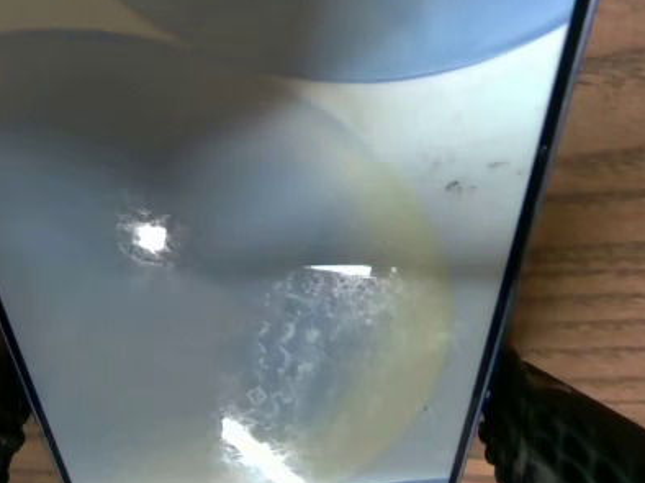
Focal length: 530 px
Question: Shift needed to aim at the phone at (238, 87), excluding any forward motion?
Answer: Left by 0.1 cm / up by 5.7 cm.

